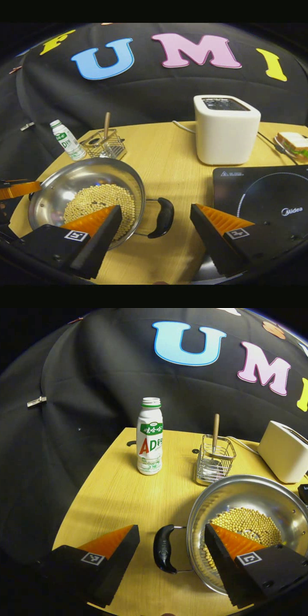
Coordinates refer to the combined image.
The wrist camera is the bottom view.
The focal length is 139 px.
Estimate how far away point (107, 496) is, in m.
0.261
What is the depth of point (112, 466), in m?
0.340
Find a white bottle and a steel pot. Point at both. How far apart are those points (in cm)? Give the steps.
White bottle: at (149, 436), depth: about 26.4 cm
Steel pot: at (240, 492), depth: about 26.4 cm
Difference across the image: about 22.7 cm
Depth difference = 26.4 - 26.4 = 0.0 cm
Total distance = sqrt(difference across the image^2 + depth difference^2) = sqrt(22.7^2 + 0.0^2) = 22.7 cm
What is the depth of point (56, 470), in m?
0.448
